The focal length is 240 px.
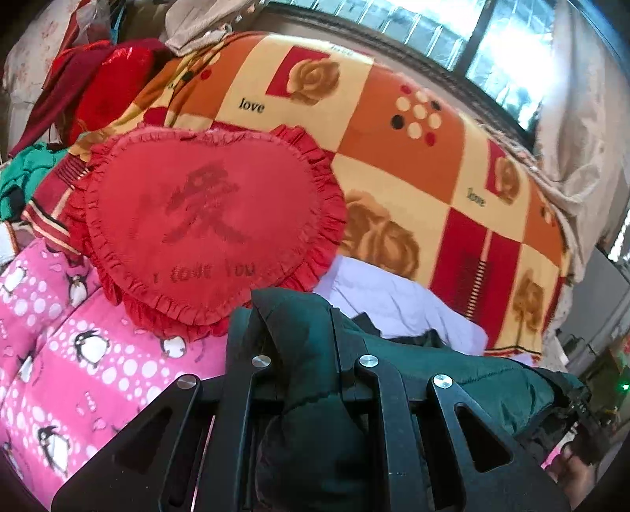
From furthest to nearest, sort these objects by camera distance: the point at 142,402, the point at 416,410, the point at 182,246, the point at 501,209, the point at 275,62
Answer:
1. the point at 501,209
2. the point at 275,62
3. the point at 182,246
4. the point at 142,402
5. the point at 416,410

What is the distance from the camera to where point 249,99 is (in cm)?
41.1

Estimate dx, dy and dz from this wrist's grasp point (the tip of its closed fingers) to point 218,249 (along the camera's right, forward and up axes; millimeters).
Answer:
(-116, 157, 45)

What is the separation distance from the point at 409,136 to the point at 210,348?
508 mm

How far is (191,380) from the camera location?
6.7 cm

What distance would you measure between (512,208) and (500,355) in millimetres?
381

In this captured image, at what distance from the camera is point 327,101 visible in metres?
0.411

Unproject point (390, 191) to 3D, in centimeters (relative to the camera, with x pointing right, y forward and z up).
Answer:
(15.0, 43.6, 12.7)

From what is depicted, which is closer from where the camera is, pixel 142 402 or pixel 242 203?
pixel 142 402

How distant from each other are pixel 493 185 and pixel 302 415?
615 millimetres

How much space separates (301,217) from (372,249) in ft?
0.483

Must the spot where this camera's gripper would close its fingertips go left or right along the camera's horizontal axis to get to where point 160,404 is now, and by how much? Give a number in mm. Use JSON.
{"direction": "left", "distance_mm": 46}

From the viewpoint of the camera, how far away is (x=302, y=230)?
14.71 inches

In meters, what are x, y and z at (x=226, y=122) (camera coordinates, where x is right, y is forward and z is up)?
(-0.173, 0.419, 0.276)

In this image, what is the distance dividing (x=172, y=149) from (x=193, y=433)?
0.359 m

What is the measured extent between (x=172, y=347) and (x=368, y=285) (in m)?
0.309

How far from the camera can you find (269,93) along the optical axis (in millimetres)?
408

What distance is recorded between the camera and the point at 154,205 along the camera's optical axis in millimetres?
260

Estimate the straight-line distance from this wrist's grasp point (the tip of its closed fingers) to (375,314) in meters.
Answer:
0.276

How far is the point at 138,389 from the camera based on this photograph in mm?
182

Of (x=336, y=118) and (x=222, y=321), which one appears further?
(x=336, y=118)

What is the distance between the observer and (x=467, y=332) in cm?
42.5

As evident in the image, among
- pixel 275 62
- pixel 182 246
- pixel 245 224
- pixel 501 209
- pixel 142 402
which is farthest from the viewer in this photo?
pixel 501 209

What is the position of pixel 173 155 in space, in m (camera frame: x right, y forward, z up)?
(-0.199, 0.287, 0.147)

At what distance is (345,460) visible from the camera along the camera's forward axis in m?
0.061

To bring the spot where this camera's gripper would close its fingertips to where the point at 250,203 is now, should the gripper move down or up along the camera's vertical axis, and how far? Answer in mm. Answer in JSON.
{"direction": "up", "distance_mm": 111}

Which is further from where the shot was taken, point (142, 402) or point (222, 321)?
point (222, 321)
